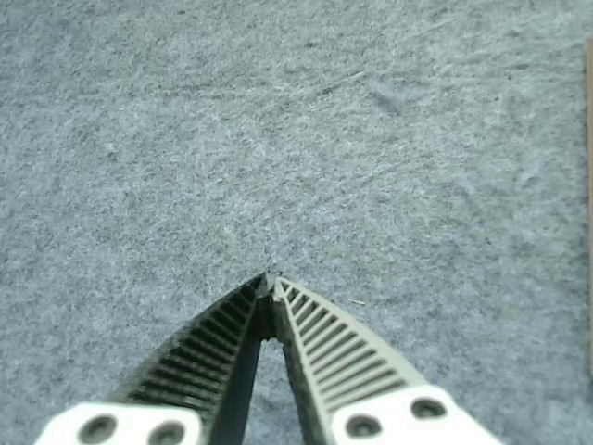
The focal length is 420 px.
What's the camera depth reading for the point at x=518, y=273?
Answer:
141 millimetres
Is the point at x=397, y=430 nearer the camera than the point at x=504, y=149 is? Answer yes or no.
Answer:
yes
Camera-wise, the point at x=44, y=59 or the point at x=246, y=91, which is closer?
Answer:
the point at x=246, y=91
How far from the point at x=561, y=46 is the point at x=397, y=430?
Answer:
159 millimetres
Depth reading at the point at x=412, y=226?
Answer:
155 millimetres
How far from the camera would you say the point at x=561, y=46 is?
Answer:
160 millimetres
